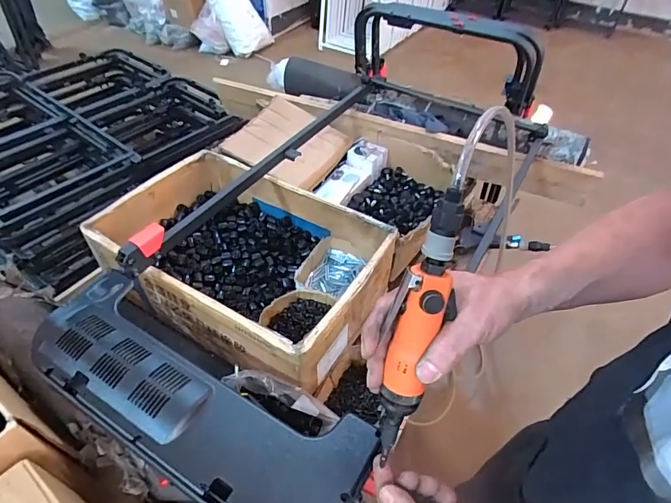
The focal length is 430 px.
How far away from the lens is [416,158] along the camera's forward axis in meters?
1.146

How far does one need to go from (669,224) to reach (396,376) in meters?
0.305

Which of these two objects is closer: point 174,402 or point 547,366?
point 174,402

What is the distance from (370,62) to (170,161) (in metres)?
0.876

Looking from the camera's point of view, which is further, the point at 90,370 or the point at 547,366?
the point at 547,366

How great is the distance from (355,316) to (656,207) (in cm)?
50.5

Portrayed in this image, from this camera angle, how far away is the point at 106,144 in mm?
1644

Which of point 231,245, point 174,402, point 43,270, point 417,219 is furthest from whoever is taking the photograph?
point 43,270

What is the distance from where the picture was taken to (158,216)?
1.019 m

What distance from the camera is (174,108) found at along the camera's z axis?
7.361ft

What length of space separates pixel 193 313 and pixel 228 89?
2.745 ft

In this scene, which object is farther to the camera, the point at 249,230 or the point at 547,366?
the point at 547,366

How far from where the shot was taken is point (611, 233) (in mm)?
424

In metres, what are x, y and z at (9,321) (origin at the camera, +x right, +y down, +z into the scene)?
(-0.505, 0.108, 0.672)

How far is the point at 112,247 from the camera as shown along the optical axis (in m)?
0.789

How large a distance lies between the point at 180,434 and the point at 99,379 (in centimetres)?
13.4

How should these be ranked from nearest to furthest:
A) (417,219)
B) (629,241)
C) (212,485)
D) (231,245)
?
(629,241), (212,485), (231,245), (417,219)

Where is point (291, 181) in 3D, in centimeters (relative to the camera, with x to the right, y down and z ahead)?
(-11.4, -18.1, 111.3)

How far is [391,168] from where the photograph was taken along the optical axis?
1.182 meters

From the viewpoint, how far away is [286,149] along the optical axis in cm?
96.8

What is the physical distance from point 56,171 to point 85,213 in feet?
1.866

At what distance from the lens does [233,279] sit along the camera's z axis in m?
0.944

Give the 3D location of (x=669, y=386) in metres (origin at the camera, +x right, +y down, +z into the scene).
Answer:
(0.238, 0.096, 0.304)
